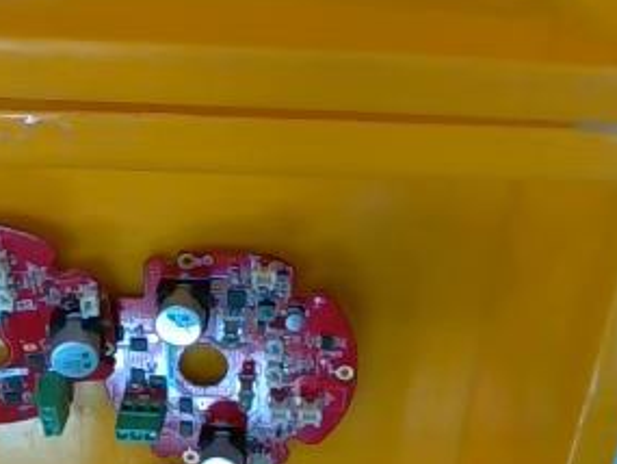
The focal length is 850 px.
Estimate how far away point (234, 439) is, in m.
0.31
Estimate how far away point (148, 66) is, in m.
0.20
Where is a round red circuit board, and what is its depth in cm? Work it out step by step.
Location: (284, 365)
Edge pixels: (120, 345), (353, 381)
Size in the image = √((353 − 120)² + (381 − 345)²) = 236 px
True size ≈ 8.3 cm
Depth = focal length × true size ÷ size in the image = 850 × 8.3 ÷ 236 = 29.9 cm
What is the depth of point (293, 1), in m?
0.24
